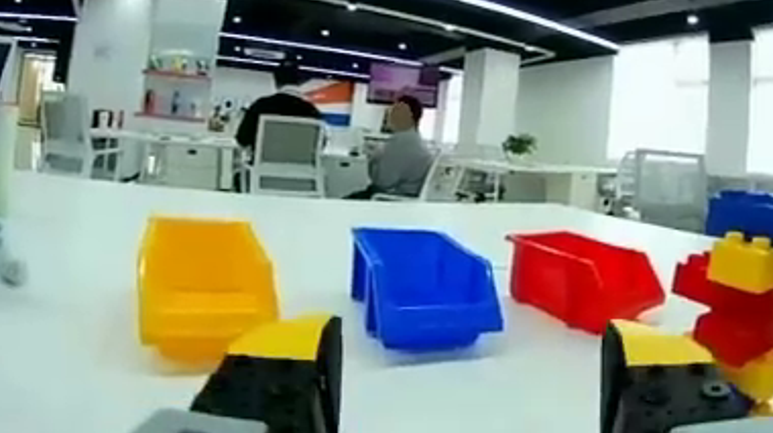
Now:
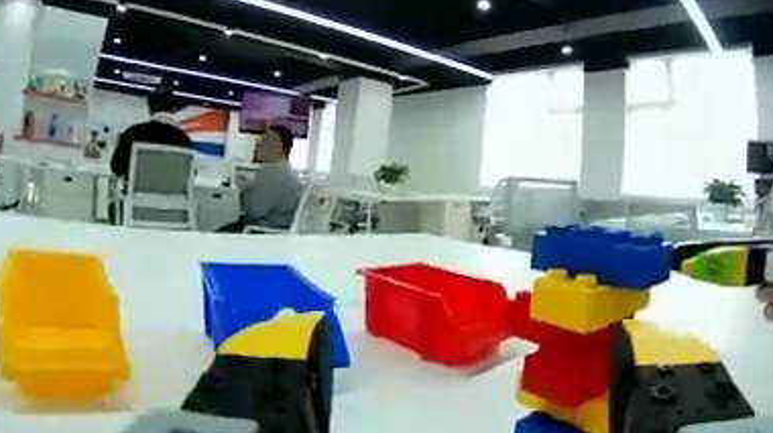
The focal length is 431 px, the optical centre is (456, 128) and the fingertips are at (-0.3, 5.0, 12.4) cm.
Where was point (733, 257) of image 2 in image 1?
out of view
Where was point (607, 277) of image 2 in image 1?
out of view
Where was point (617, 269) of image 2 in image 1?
out of view
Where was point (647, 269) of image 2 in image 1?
out of view
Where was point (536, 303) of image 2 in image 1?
[712, 265]
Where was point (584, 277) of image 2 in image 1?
[759, 240]
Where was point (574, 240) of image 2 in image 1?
[749, 205]
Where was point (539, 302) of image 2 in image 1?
[715, 263]
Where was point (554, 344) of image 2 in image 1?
[727, 305]
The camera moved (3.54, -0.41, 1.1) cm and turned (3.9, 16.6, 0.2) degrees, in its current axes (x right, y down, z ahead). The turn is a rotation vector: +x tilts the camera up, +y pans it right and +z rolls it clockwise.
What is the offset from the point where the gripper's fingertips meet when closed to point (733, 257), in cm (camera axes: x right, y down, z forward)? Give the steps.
In image 1: out of view, so can't triangulate
Estimated depth ≈ 23.0 cm
Right of the camera ≈ 18.0 cm
Down from the camera ≈ 8.4 cm
From the fingertips = (right, down, depth) - fingertips = (18.0, 8.4, 23.0) - (-0.3, 5.0, 12.4) = (18.3, 3.4, 10.6) cm
If I closed now, would that point be between the fingertips? no
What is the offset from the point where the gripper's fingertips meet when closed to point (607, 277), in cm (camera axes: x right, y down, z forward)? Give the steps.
In image 1: out of view, so can't triangulate
Estimated depth ≈ 17.1 cm
Right of the camera ≈ 6.5 cm
Down from the camera ≈ 6.5 cm
From the fingertips = (right, down, depth) - fingertips = (6.5, 6.5, 17.1) - (-0.3, 5.0, 12.4) = (6.8, 1.5, 4.7) cm
If I closed now, would that point be between the fingertips? no
